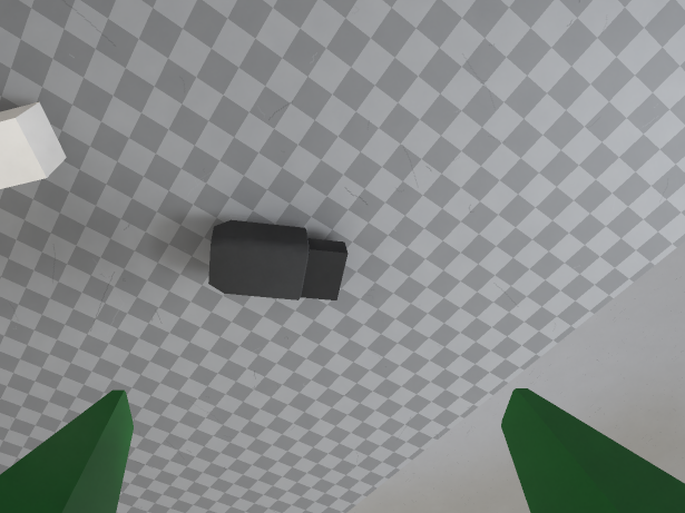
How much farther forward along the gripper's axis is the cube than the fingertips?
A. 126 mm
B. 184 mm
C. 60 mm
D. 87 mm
C
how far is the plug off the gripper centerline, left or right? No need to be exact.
Left: 12 mm.
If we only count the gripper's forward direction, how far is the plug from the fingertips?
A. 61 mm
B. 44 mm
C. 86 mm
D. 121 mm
A
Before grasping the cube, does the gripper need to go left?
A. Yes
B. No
A
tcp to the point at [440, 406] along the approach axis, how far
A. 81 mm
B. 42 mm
A
